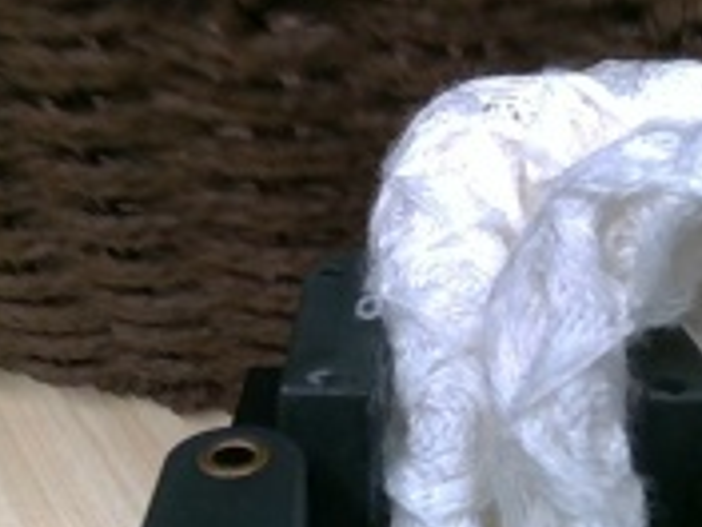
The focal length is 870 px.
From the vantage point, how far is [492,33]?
0.298 feet

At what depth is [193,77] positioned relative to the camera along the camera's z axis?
0.382 ft

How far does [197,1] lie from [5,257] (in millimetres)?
72

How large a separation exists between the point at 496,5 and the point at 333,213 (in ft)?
0.157

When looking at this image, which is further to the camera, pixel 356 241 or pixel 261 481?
pixel 356 241

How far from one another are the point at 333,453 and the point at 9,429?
0.472ft

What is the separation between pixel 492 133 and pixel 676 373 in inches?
1.11

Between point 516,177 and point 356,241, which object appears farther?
point 356,241

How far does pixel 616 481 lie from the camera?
73 millimetres

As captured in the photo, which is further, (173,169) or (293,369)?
(173,169)

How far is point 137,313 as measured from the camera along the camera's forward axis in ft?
0.545

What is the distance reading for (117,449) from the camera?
193 mm

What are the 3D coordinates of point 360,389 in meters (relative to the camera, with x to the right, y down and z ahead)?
(0.001, 0.011, 0.075)

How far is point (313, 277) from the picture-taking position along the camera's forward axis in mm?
94

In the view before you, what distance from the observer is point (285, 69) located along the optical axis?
0.113 m

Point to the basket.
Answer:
[17, 177]

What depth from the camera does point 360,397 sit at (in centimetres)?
7.4

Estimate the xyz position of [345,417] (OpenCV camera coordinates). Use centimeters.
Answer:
(0.0, 1.3, 7.5)
